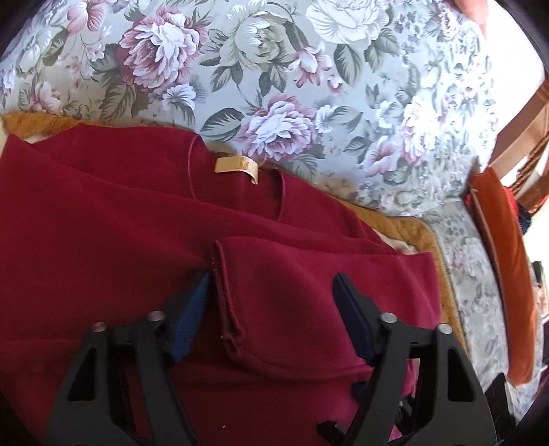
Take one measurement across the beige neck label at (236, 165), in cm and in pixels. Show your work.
Actual size: about 4.3 cm
Edges: (216, 160), (258, 172)
Apparent size = sqrt((258 - 216)^2 + (172 - 160)^2) = 44 px
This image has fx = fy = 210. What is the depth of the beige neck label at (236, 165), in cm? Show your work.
Depth = focal length * actual size / apparent size = 210 * 4.3 / 44 = 20.5 cm
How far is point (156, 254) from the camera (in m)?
0.102
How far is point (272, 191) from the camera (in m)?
0.208
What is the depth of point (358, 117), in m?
0.219
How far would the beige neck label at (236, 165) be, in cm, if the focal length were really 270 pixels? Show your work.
Depth = focal length * actual size / apparent size = 270 * 4.3 / 44 = 26.4 cm
